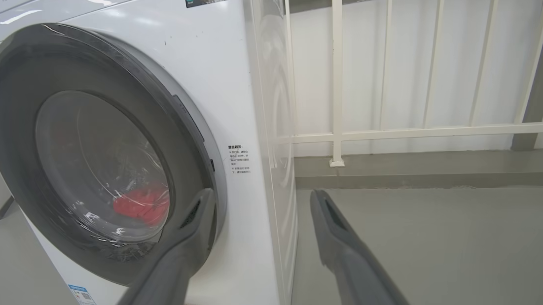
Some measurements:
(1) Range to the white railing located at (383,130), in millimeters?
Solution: I'd estimate 1271 millimeters.
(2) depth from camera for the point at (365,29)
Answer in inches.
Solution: Maybe 48.0 inches.
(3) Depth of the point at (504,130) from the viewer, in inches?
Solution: Roughly 45.5 inches.
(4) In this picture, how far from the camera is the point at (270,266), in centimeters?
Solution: The camera is 43.0 centimeters from the point at (270,266).
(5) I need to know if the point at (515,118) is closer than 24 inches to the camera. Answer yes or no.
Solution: No
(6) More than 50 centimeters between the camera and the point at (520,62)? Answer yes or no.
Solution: Yes
